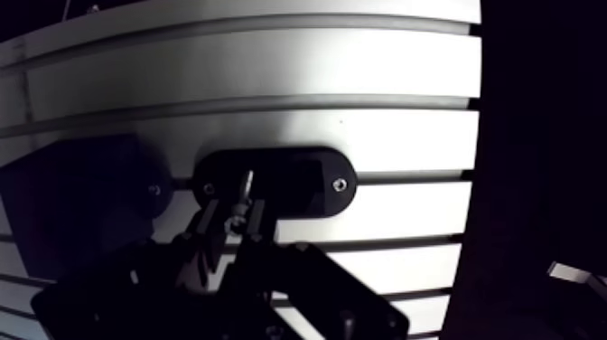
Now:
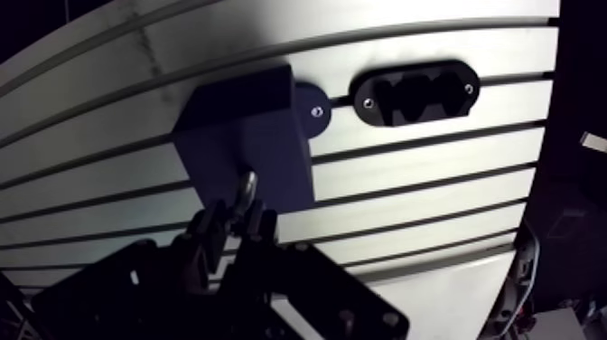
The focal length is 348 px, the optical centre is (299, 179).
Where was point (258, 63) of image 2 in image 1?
[108, 127]
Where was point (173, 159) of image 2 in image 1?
hidden
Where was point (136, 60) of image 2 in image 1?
[17, 102]
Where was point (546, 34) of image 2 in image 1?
[463, 120]
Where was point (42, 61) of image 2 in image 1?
out of view
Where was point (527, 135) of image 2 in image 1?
[438, 253]
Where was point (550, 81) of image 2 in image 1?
[469, 183]
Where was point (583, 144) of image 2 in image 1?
[551, 274]
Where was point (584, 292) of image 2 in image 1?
out of view
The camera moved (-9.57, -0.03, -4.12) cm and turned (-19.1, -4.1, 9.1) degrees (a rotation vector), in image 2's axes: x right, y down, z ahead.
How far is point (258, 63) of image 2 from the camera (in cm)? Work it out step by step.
Match in image 1: (108, 127)
Lens distortion: too large to triangulate
Depth ≈ 24.0 cm
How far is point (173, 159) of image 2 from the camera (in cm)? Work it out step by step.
Match in image 1: hidden, so can't triangulate
Depth ≈ 29.0 cm
